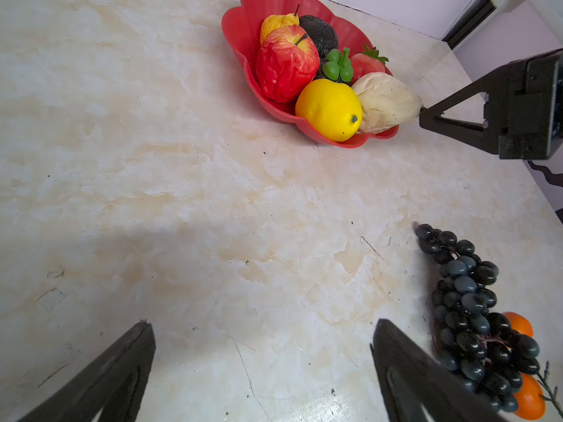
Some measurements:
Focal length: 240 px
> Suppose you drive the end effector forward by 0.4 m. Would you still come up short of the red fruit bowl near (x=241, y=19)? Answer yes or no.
no
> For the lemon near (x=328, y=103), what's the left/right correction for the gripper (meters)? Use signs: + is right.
0.071
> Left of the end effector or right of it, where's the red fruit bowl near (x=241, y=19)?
left
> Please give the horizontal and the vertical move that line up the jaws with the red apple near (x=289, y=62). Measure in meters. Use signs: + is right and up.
0.032, 0.099
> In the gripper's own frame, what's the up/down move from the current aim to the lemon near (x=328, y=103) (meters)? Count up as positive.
0.063
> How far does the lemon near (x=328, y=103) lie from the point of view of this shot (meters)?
0.244
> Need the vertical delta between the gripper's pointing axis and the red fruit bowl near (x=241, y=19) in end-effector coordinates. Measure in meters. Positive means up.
0.143
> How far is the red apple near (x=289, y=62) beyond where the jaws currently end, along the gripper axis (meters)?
0.231
